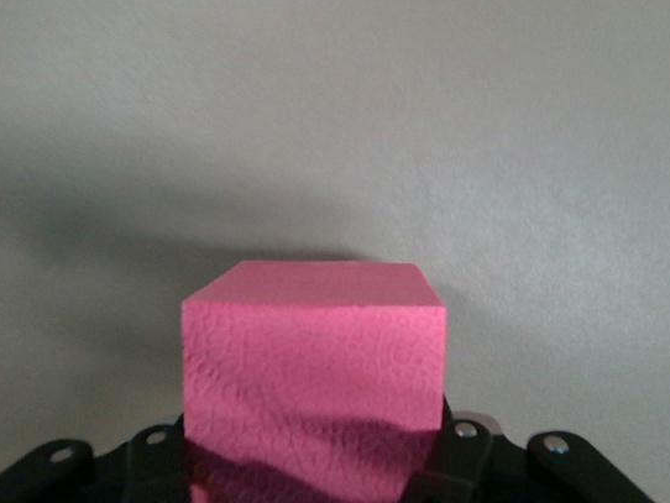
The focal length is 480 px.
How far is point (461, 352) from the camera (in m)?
0.200
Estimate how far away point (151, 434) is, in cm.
11.3
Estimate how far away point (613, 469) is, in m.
0.098
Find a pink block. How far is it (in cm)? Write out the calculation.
Pixel: (315, 360)
Opposite edges: (184, 381), (443, 381)
Size in pixels = 443 - 184 = 259 px
Physical size ≈ 5.8 cm
Distance from the camera = focal length × physical size / size in pixels = 480 × 5.8 / 259 = 10.7 cm
